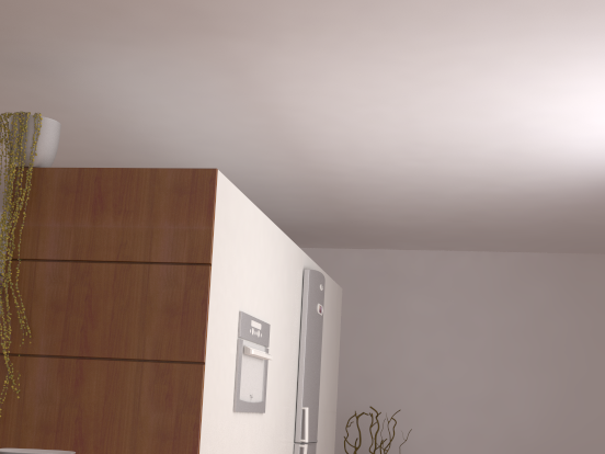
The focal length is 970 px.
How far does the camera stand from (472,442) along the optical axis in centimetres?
815

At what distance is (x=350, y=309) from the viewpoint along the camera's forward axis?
28.1 ft

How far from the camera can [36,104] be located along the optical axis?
496 cm

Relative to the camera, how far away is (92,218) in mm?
4066

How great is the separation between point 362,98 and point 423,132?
1.98 feet

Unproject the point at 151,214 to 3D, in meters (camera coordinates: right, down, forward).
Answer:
(-0.62, -0.05, 4.02)

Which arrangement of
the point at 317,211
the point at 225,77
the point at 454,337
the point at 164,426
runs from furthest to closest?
the point at 454,337 > the point at 317,211 > the point at 225,77 > the point at 164,426

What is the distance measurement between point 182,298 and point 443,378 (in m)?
4.80

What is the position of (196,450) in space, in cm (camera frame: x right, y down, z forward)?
(-42, 88, 379)

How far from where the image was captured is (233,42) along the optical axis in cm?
400

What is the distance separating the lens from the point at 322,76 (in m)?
4.34

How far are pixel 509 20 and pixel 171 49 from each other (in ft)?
4.57

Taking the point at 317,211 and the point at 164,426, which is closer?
the point at 164,426

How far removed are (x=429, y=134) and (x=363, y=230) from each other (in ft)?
9.03

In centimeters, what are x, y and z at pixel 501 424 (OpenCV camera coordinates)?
(168, 167, 814)

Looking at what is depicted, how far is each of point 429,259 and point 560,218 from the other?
175 cm

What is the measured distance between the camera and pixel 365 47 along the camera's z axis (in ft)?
13.1

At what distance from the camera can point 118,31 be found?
12.9ft

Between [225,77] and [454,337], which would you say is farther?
[454,337]

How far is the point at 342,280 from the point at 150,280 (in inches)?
188

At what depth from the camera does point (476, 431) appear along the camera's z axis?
8.17 metres

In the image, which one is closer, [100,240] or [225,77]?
[100,240]

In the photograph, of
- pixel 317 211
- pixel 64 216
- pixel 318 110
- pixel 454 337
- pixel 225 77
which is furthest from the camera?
pixel 454 337
